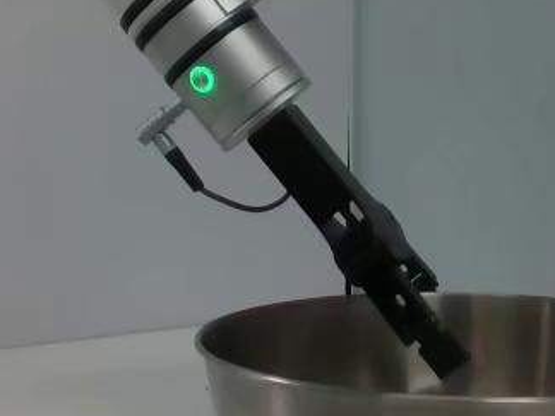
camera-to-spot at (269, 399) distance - 39.1 cm
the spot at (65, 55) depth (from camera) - 83.2 cm
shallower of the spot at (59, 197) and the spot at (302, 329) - the spot at (302, 329)
